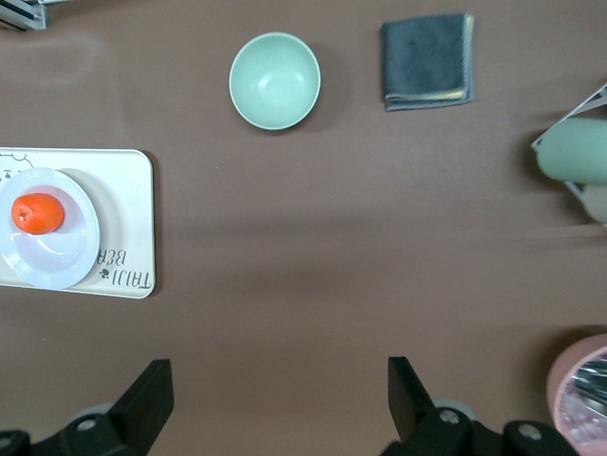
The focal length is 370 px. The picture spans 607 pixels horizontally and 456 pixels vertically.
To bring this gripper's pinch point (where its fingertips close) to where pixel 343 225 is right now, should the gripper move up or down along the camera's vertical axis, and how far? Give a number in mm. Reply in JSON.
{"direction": "up", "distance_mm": 66}

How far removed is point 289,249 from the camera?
1.991 ft

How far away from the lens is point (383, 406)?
0.61 m

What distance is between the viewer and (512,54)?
20.02 inches

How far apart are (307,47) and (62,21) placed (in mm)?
451

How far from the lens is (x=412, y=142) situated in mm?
549

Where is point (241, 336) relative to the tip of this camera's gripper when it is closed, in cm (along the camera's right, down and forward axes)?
(-10.2, 12.8, 48.0)

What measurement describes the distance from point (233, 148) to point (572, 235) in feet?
1.73

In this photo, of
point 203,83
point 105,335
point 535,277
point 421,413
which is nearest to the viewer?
point 421,413

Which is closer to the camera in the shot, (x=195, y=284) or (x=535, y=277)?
(x=535, y=277)

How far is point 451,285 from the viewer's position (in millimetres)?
565

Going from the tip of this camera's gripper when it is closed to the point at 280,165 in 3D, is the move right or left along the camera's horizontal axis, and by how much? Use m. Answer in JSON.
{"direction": "left", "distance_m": 0.030}

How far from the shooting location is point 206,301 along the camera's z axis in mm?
648

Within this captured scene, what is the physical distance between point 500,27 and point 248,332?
0.61 m

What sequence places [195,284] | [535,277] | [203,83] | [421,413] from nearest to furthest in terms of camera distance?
[421,413] < [535,277] < [203,83] < [195,284]

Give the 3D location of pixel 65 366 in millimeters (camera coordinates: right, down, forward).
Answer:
(-477, 271, 722)

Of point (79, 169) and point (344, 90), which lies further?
point (79, 169)

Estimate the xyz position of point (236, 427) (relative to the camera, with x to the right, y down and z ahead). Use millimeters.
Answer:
(-127, 364, 669)

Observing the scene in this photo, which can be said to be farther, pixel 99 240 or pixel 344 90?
pixel 99 240

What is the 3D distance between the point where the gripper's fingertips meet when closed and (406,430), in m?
0.06

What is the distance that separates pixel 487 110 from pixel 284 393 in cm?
56.1

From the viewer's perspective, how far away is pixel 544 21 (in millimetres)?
496

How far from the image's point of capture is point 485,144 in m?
0.53

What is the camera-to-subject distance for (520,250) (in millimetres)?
540

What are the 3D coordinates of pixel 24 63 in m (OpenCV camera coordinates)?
(-0.507, -0.299, 0.656)

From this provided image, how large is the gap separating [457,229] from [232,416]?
0.51 m

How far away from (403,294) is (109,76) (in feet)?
2.02
